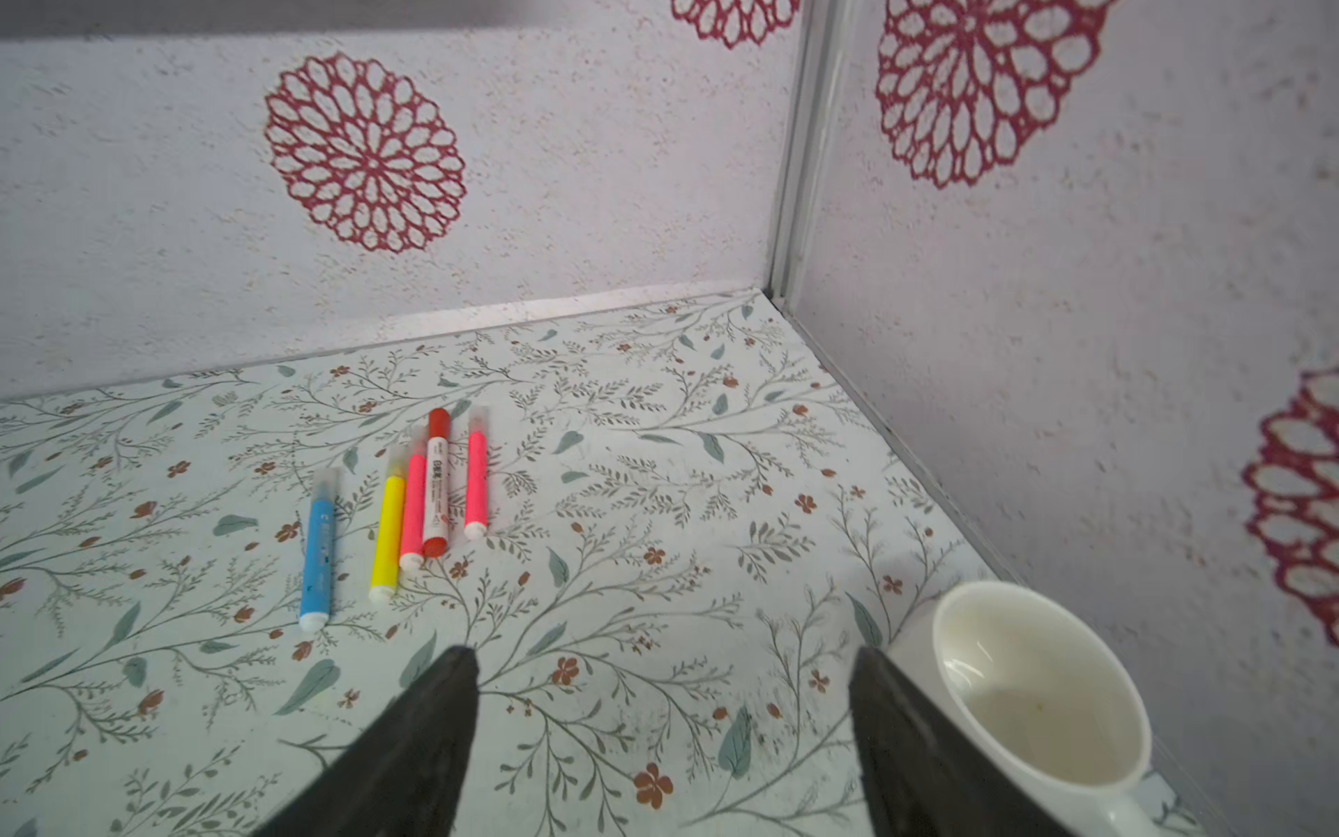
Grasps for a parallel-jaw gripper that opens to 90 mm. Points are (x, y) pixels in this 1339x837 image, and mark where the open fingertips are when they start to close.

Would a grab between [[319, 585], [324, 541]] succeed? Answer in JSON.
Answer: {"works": false, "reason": "too_narrow"}

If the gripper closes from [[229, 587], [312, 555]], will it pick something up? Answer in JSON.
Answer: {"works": false, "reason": "finger_hits_object"}

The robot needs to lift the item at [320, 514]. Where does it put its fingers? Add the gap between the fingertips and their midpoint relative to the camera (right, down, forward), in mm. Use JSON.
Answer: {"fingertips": [[294, 565], [349, 547]], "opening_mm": 35, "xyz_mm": [-247, 100, 336]}

